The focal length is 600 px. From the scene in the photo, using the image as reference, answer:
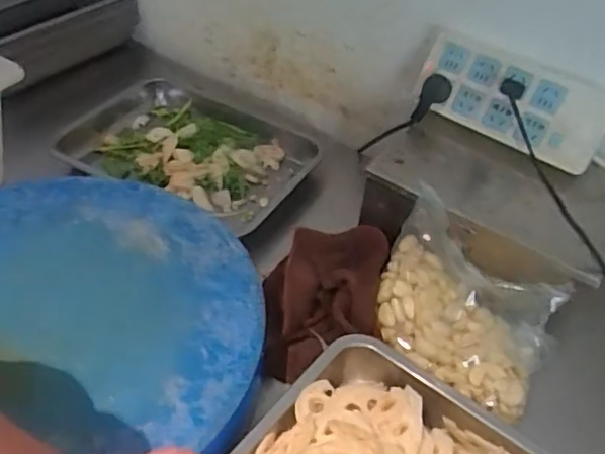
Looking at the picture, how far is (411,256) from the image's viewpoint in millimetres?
686

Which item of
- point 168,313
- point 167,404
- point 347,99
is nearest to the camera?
point 167,404

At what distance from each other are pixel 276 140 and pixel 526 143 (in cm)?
39.1

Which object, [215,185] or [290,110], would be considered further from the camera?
[290,110]

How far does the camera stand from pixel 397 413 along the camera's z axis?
56.9 cm

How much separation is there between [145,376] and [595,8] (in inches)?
27.33

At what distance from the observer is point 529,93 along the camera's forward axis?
2.304ft

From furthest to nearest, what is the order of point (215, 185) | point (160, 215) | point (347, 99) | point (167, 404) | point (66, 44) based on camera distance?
1. point (66, 44)
2. point (347, 99)
3. point (215, 185)
4. point (160, 215)
5. point (167, 404)

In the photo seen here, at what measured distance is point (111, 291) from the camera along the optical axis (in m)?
0.639

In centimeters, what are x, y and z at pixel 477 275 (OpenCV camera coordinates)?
(17.0, 4.7, 58.4)

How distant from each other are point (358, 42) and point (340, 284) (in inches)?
16.65

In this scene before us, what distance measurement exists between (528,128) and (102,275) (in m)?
0.517

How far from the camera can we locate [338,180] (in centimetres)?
100.4

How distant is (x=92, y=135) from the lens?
3.050ft

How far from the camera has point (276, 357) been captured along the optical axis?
66.9 cm

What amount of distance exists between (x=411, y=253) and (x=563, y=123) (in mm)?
232

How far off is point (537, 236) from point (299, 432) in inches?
12.66

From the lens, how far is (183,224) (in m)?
0.693

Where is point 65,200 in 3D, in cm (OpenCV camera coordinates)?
(-28.4, -3.2, 71.8)

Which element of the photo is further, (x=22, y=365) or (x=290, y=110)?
(x=290, y=110)

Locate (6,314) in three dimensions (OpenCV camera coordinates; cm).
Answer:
(-30.3, 9.0, 61.5)

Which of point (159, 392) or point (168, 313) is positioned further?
point (168, 313)

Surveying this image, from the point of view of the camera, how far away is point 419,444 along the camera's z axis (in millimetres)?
537
